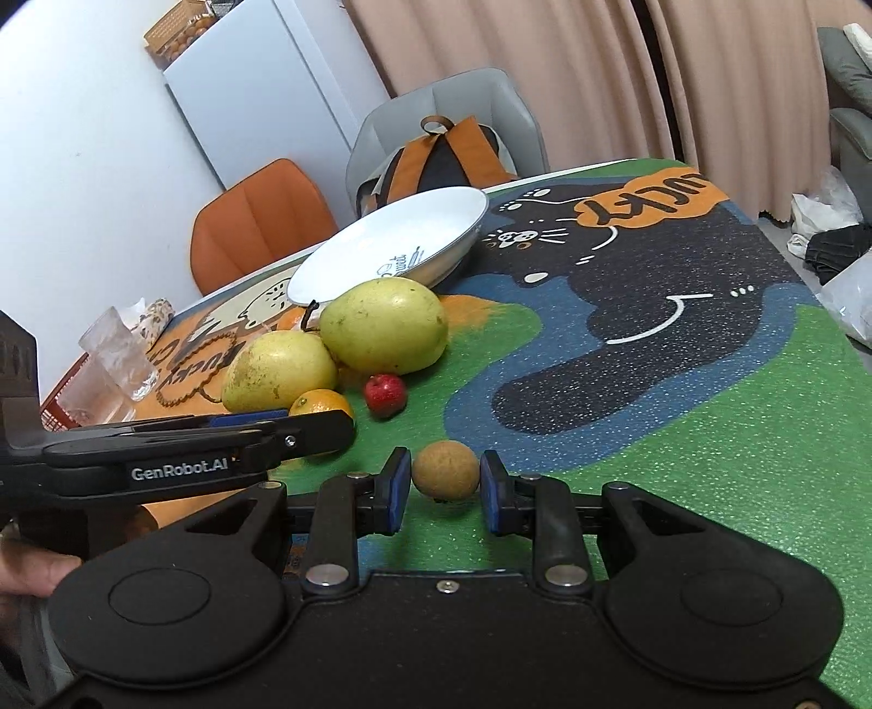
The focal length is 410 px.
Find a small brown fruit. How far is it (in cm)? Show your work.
Position in the image: (445, 477)
Opposite edges: (446, 440), (446, 502)
Apparent span = 502 − 440 = 62 px
Physical span ≈ 2.2 cm
Distance from the camera = focal length × physical span / apparent span = 410 × 2.2 / 62 = 14.5 cm
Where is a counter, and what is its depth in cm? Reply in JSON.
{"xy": [681, 447], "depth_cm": 15.1}
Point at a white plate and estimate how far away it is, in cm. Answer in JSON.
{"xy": [403, 245], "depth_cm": 41.1}
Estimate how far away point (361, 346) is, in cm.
22.7
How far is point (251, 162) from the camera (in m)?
1.071
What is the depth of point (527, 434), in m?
0.190
